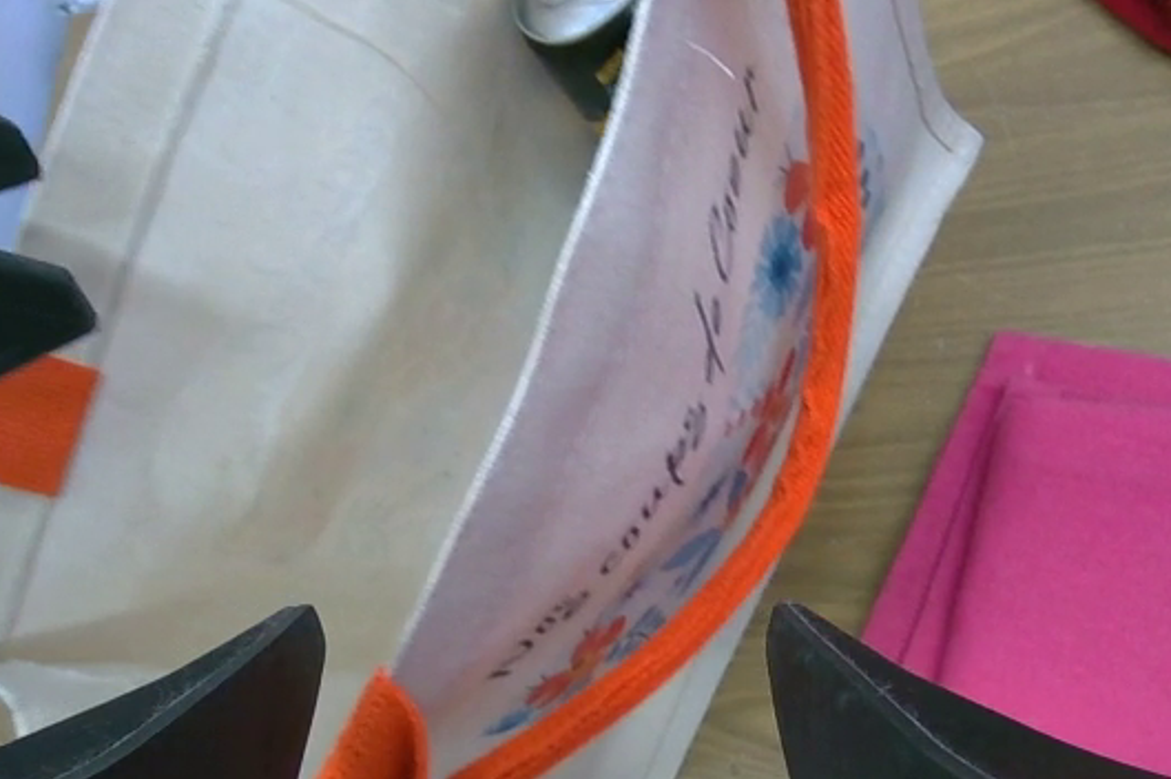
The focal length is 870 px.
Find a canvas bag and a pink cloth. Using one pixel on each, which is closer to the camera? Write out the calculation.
Canvas bag: at (350, 414), depth ≈ 33.1 cm
Pink cloth: at (1083, 580), depth ≈ 29.0 cm
Depths: 29.0 < 33.1
Closer to the camera: pink cloth
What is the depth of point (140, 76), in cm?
24.2
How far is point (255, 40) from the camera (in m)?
0.254
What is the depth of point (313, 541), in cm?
34.4
